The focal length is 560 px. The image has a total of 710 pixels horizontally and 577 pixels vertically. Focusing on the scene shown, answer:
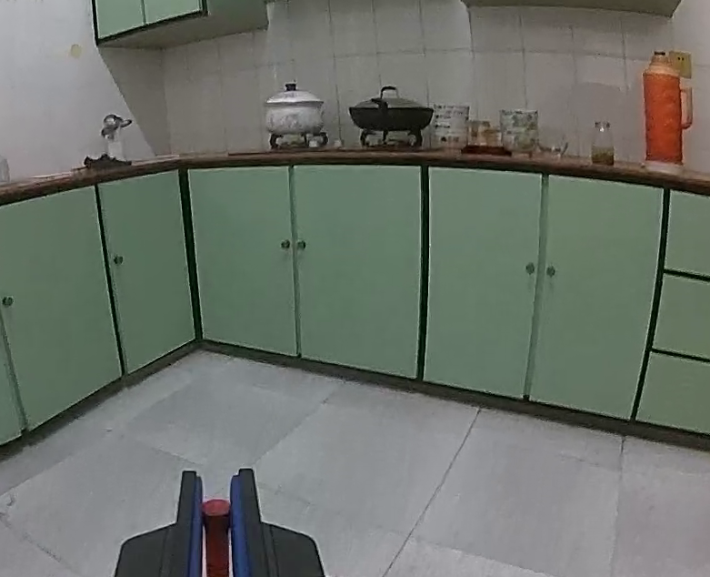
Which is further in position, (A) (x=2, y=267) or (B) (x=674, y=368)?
(B) (x=674, y=368)

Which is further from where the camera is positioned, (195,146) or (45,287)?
(195,146)

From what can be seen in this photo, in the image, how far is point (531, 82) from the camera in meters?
1.957

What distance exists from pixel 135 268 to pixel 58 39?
3.735 feet

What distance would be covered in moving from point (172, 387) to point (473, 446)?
3.497 ft

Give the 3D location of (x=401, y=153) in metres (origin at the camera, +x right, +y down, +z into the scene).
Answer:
(0.154, -0.413, 1.692)

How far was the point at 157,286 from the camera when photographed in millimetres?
1984

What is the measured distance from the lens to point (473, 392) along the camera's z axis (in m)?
1.809

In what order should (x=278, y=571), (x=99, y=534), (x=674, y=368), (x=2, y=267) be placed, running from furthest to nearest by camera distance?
1. (x=674, y=368)
2. (x=2, y=267)
3. (x=99, y=534)
4. (x=278, y=571)

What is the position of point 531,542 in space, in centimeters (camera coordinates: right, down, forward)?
(43.7, 56.0, 115.7)

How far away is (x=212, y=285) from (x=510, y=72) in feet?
4.717

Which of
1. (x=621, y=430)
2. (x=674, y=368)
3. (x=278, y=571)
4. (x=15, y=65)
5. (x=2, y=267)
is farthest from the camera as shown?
(x=15, y=65)

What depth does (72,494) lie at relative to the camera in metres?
1.247

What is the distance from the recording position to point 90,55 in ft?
7.130

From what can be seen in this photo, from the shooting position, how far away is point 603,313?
1541 mm

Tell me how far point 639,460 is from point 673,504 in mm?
220

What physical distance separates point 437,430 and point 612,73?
1425 mm

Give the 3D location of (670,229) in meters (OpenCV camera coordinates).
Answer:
(0.904, -0.181, 1.392)

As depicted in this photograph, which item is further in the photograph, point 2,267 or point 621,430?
point 621,430

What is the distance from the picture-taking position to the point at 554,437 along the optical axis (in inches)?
63.19

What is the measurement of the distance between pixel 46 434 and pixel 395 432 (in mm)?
1100

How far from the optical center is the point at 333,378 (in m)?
2.005

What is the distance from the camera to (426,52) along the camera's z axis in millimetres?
2090
